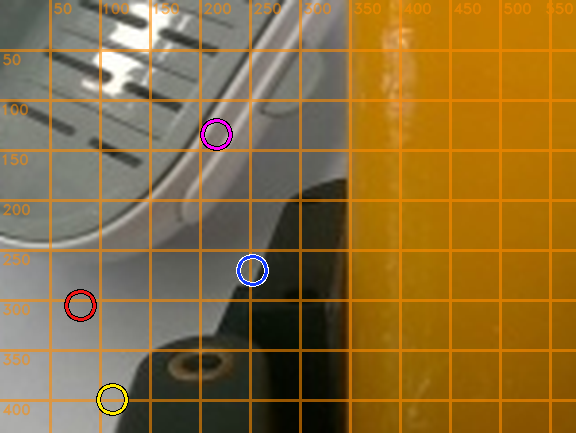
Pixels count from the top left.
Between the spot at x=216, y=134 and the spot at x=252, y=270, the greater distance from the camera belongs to the spot at x=252, y=270.
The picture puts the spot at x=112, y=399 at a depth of 0.218 m.
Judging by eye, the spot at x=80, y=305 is 0.228 m from the camera.
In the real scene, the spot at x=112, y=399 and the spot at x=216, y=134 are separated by 0.086 m, point to point.
